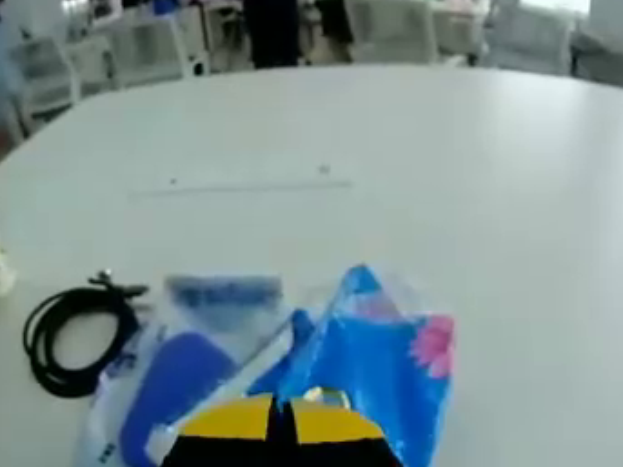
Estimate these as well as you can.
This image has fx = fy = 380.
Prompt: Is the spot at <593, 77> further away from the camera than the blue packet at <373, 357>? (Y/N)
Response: Y

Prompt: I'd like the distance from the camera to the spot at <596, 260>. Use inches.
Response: About 12.3 inches from the camera.

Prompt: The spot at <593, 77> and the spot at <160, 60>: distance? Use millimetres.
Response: Around 2590 millimetres.

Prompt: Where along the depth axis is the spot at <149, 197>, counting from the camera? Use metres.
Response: 0.452 metres, roughly.

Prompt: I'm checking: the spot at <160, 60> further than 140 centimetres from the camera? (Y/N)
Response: Y

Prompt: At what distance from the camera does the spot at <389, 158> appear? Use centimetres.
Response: Looks like 49.2 centimetres.

